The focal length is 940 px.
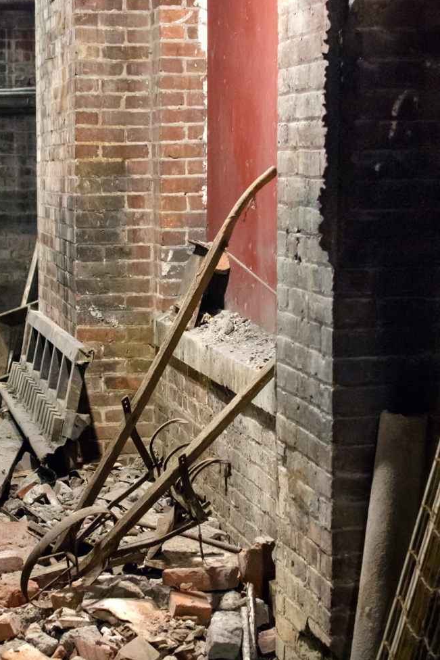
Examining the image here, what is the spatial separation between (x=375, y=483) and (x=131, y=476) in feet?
8.68

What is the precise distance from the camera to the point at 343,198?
2.84 meters

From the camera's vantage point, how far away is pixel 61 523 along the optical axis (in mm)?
3659

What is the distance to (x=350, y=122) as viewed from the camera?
9.18ft

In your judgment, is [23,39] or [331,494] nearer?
[331,494]

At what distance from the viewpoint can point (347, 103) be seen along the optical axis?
9.15 ft

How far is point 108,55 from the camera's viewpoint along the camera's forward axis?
5.37m

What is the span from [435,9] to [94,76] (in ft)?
9.76

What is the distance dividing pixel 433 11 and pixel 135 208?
2.96 m

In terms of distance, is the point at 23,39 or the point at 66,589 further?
the point at 23,39

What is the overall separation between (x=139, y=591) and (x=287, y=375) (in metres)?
1.21

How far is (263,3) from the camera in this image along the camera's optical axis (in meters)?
4.27

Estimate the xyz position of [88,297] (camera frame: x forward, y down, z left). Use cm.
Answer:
(555, -19, 79)

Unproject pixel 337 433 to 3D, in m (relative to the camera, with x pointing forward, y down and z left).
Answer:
(2.91, 0.31, -0.36)

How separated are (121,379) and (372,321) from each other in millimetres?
2939

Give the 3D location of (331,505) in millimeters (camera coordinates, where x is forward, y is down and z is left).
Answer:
(2937, 538, -342)

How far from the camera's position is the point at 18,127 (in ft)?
30.8

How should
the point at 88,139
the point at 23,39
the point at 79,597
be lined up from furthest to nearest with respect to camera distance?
the point at 23,39, the point at 88,139, the point at 79,597

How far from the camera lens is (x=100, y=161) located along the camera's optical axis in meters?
5.45

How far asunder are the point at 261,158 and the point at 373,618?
2303 mm

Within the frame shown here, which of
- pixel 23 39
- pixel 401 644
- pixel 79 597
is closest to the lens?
pixel 401 644

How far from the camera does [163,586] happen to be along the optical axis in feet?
12.7

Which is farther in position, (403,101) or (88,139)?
(88,139)
